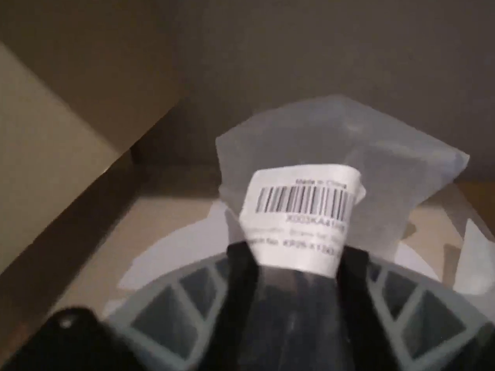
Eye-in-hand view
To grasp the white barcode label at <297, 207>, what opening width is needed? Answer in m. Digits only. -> 0.034
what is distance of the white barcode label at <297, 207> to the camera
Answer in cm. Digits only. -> 11.5
